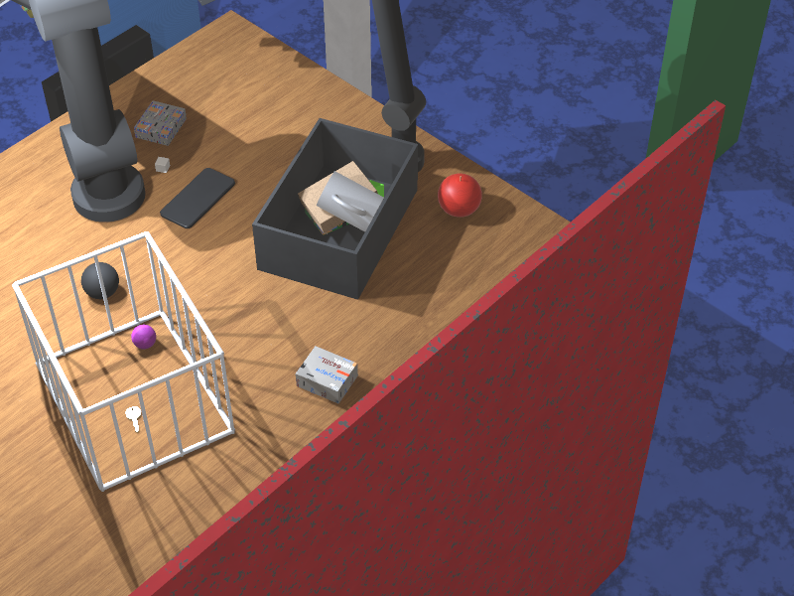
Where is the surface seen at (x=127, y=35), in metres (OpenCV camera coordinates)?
(-0.747, -0.728, 4.041)

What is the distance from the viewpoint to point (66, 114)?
2.946 metres

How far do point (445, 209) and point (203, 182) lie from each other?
47.2 cm

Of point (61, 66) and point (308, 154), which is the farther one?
point (308, 154)

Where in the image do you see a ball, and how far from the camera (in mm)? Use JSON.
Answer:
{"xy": [93, 280], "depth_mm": 2573}

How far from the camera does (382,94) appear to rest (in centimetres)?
441.0

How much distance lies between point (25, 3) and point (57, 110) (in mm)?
1472

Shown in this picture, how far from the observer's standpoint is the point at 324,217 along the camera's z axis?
2.643 m

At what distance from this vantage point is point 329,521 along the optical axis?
2.008 meters

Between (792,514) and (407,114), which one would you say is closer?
(407,114)

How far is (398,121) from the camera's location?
272.7 centimetres

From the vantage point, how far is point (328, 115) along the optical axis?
2944mm

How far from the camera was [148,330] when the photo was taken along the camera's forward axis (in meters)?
2.522

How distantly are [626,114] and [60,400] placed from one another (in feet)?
7.806

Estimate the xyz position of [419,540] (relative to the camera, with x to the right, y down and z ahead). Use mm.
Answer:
(35, 384, 2307)

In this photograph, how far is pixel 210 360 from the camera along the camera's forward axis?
2261 millimetres

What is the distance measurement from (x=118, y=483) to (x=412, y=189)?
80.8 centimetres

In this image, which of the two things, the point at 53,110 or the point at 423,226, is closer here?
the point at 423,226
